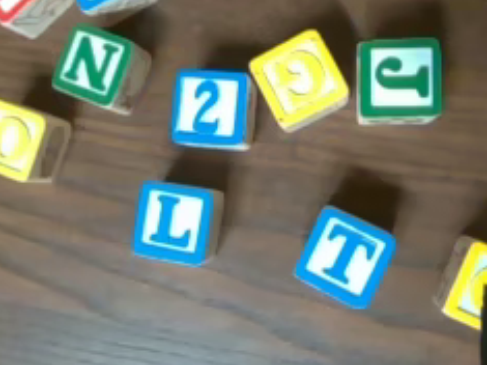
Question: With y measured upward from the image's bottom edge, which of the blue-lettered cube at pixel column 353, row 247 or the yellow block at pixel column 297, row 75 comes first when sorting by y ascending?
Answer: the blue-lettered cube

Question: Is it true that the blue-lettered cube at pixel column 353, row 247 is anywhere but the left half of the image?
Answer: yes

